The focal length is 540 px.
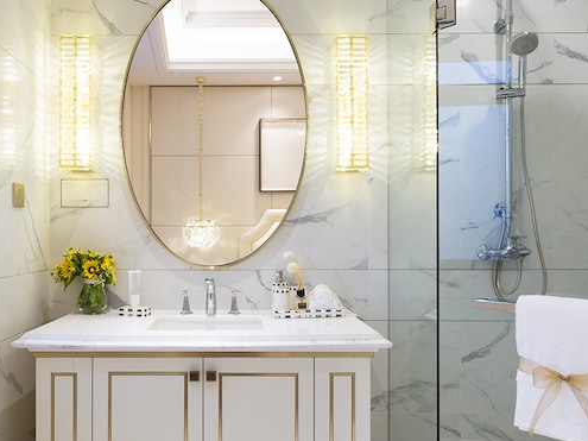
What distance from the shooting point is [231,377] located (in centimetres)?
180

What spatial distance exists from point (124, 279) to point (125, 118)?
713mm

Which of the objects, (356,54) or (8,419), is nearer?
(8,419)

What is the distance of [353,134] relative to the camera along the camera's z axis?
2406mm

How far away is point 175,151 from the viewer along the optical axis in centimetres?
230

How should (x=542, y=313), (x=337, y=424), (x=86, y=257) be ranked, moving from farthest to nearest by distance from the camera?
(x=86, y=257), (x=337, y=424), (x=542, y=313)

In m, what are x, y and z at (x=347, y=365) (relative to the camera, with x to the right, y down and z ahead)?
(0.17, 0.49, 1.85)

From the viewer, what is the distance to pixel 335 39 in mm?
2414

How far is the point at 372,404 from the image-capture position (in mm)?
2386

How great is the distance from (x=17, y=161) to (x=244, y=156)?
3.04ft

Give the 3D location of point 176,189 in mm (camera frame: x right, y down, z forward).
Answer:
(-521, -136, 2312)

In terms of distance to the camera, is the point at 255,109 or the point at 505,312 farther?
the point at 255,109

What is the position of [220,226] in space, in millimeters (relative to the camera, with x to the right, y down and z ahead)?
(-330, 26, 2341)

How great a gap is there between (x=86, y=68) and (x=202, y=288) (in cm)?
109

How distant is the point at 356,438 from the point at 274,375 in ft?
1.13

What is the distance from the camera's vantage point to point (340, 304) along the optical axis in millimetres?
2309

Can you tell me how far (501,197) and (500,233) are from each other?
0.10 m

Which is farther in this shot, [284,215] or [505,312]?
[284,215]

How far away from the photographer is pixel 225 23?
234cm

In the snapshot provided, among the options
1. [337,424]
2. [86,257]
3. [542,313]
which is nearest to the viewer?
[542,313]

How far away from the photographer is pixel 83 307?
216cm

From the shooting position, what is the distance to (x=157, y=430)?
1750mm

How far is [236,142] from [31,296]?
108 cm
